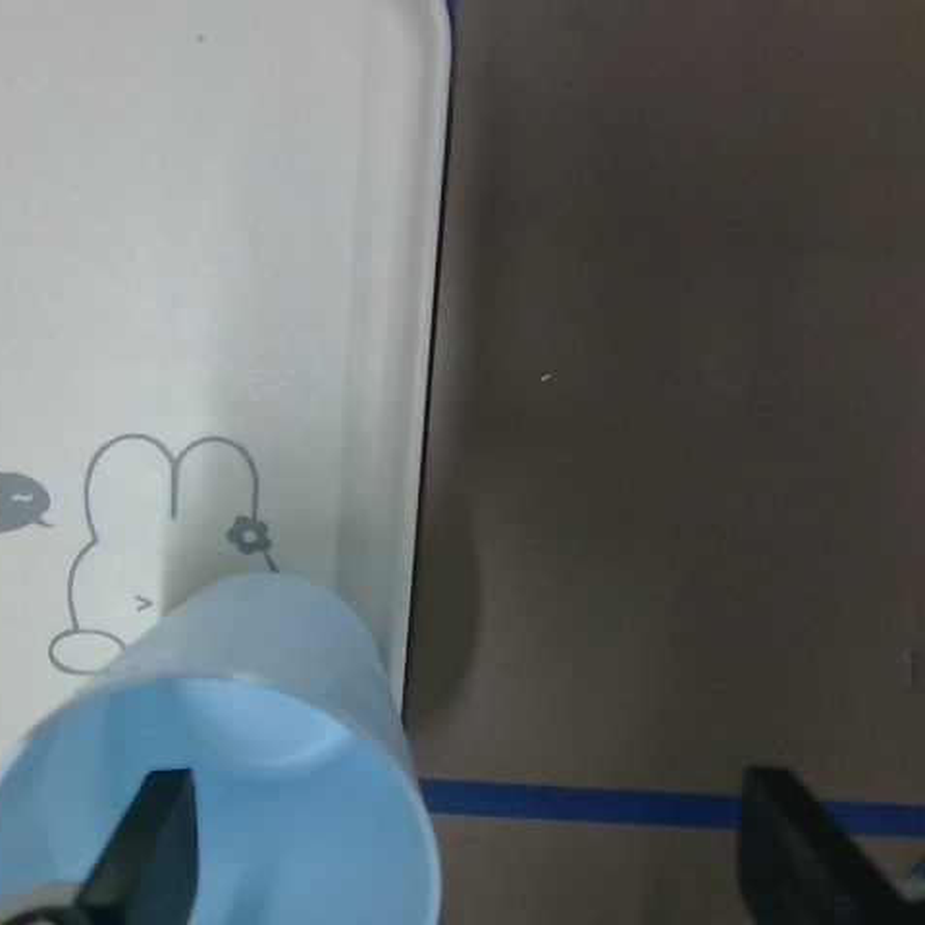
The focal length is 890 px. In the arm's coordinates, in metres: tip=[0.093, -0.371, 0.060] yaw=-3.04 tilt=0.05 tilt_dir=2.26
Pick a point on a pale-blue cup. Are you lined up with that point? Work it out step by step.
Pale-blue cup: pixel (257, 644)
Where the gripper would land: (449, 646)
Gap right in the picture ~ -0.037 m
Gap up in the picture ~ 0.027 m
Picture right, in the arm's axes = (cos(yaw), sin(yaw)) = (cos(-3.04), sin(-3.04)) = (-0.995, -0.101)
Picture up, in the arm's axes = (-sin(yaw), cos(yaw)) = (0.101, -0.995)
Move = gap right * picture right + gap up * picture up = -0.037 * (-0.995, -0.101) + 0.027 * (0.101, -0.995) = (0.040, -0.023) m
Goal = tip + move = (0.093, -0.371) + (0.040, -0.023) = (0.133, -0.394) m
Distance to move = sqrt(0.040**2 + (-0.023)**2) = 0.046 m
Lined up (within 0.02 m)? 0.046 >= 0.02, so no
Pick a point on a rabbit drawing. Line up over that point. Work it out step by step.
Rabbit drawing: pixel (153, 548)
Where the gripper would land: (449, 646)
Gap right in the picture ~ -0.072 m
Gap up in the picture ~ 0.029 m
Picture right, in the arm's axes = (cos(yaw), sin(yaw)) = (cos(-3.04), sin(-3.04)) = (-0.995, -0.101)
Picture up, in the arm's axes = (-sin(yaw), cos(yaw)) = (0.101, -0.995)
Move = gap right * picture right + gap up * picture up = -0.072 * (-0.995, -0.101) + 0.029 * (0.101, -0.995) = (0.075, -0.022) m
Goal = tip + move = (0.093, -0.371) + (0.075, -0.022) = (0.168, -0.393) m
Distance to move = sqrt(0.075**2 + (-0.022)**2) = 0.078 m
Already lined up (within 0.02 m)? 0.078 >= 0.02, so no
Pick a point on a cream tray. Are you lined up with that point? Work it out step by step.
Cream tray: pixel (78, 251)
Where the gripper would land: (449, 646)
Gap right in the picture ~ -0.084 m
Gap up in the picture ~ 0.101 m
Picture right, in the arm's axes = (cos(yaw), sin(yaw)) = (cos(-3.04), sin(-3.04)) = (-0.995, -0.101)
Picture up, in the arm's axes = (-sin(yaw), cos(yaw)) = (0.101, -0.995)
Move = gap right * picture right + gap up * picture up = -0.084 * (-0.995, -0.101) + 0.101 * (0.101, -0.995) = (0.094, -0.092) m
Goal = tip + move = (0.093, -0.371) + (0.094, -0.092) = (0.187, -0.463) m
Distance to move = sqrt(0.094**2 + (-0.092)**2) = 0.132 m
Lined up (within 0.02 m)? 0.132 >= 0.02, so no
